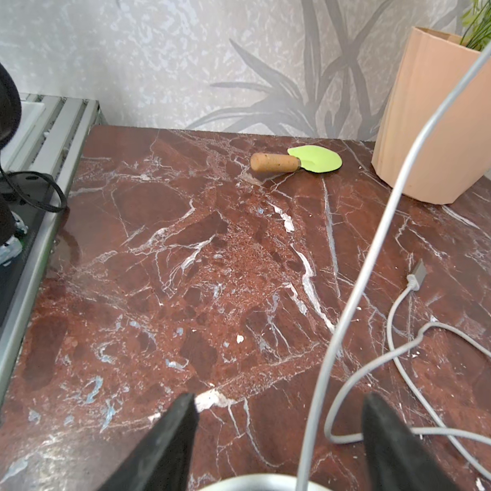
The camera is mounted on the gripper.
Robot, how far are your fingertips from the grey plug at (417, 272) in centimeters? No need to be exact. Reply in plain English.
The distance separating the grey plug at (417, 272) from the fingertips is 26cm.
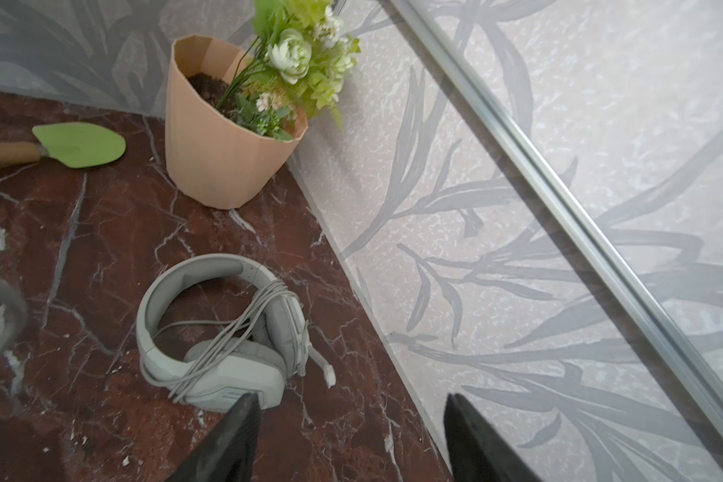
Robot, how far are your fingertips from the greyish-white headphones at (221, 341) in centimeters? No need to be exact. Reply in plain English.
The distance separating the greyish-white headphones at (221, 341) from the fingertips is 25cm.
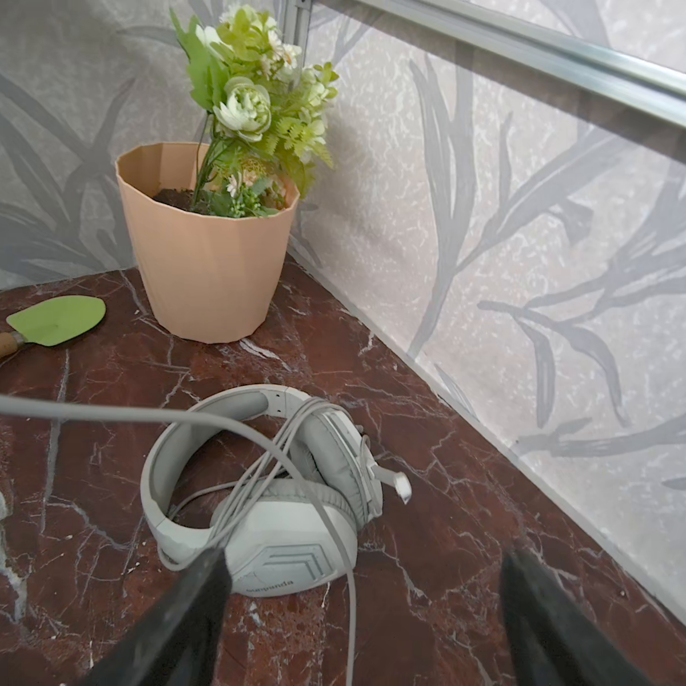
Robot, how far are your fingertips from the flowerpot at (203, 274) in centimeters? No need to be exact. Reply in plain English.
The distance separating the flowerpot at (203, 274) from the fingertips is 39cm.
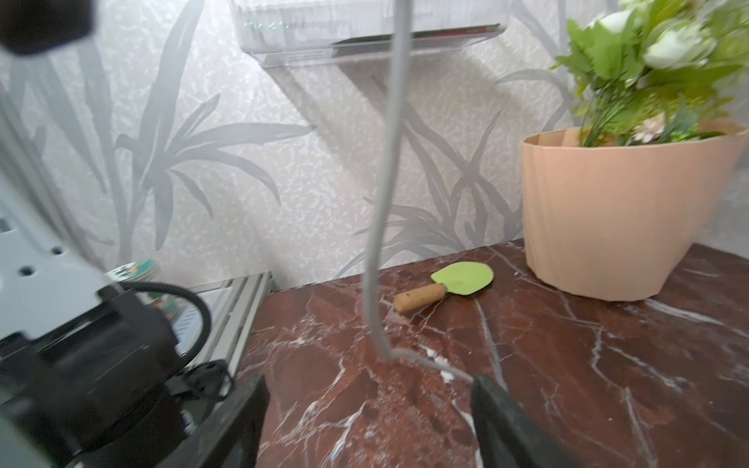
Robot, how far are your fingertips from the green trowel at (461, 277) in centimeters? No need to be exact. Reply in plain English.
The distance separating the green trowel at (461, 277) from the fingertips is 36cm.
